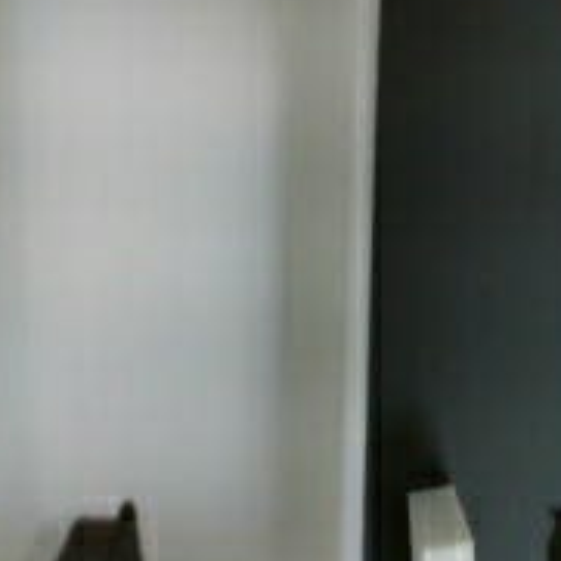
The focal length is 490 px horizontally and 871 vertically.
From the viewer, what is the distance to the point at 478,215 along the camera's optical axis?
20.8 centimetres

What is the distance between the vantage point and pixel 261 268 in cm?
21.7

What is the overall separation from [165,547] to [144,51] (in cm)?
12.7

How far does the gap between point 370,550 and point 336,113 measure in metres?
0.115

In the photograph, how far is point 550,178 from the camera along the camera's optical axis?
0.205 meters

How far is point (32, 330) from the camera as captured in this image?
22.6cm

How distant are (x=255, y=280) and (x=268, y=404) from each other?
0.108 feet

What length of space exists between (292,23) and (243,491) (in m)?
0.120

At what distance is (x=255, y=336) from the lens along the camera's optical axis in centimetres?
22.0

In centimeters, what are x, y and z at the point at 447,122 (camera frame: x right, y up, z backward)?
(7.1, 3.8, -20.5)

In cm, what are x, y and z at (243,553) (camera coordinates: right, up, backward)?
(-1.7, -7.2, -23.2)

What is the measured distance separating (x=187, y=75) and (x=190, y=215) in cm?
3.3

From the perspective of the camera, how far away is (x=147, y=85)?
0.211 meters

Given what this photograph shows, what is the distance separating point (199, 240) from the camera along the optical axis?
0.713 ft

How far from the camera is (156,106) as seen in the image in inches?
8.35

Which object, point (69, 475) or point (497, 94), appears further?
point (69, 475)

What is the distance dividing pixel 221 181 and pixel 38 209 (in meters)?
0.079

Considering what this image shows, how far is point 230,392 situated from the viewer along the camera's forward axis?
22.4 centimetres

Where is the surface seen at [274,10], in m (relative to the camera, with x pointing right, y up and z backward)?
(-0.002, 0.063, -0.205)
